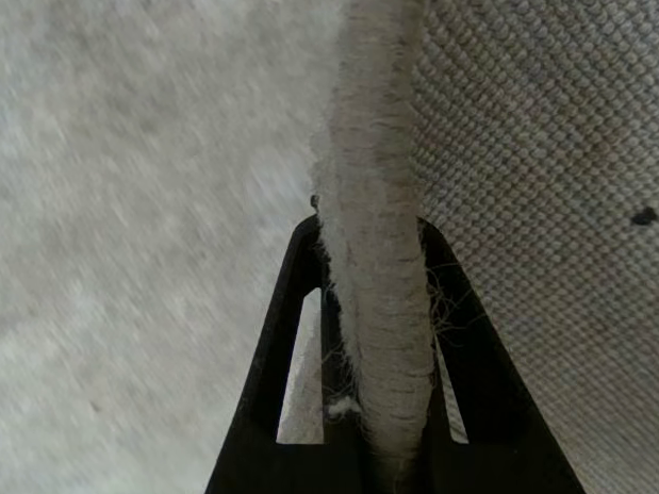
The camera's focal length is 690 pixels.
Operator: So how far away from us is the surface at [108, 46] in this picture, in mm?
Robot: I'd estimate 253 millimeters.
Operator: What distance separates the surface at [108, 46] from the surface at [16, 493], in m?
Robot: About 0.251 meters.
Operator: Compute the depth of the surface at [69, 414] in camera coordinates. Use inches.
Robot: The camera is 13.3 inches from the surface at [69, 414].
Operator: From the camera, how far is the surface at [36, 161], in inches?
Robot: Maybe 10.8 inches.
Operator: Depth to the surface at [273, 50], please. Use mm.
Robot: Estimated at 256 millimeters.
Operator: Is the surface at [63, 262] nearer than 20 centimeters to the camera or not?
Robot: no
